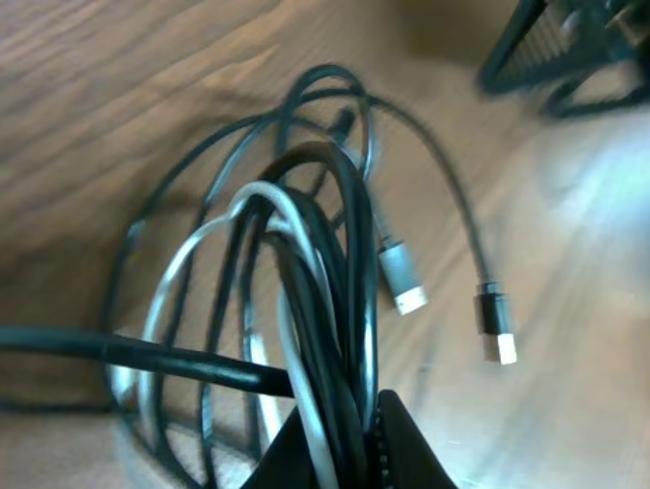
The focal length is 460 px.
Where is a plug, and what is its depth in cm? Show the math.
Position in the image: (493, 309)
Edges: (488, 284), (501, 363)
Apparent span = √((501 - 488)² + (363 - 284)²) = 80 px
Real span ≈ 4.9 cm
Distance = focal length · real span / apparent span = 460 · 4.9 / 80 = 28.2 cm
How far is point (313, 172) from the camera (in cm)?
26.0
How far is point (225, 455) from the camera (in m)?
0.210
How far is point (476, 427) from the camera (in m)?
0.261
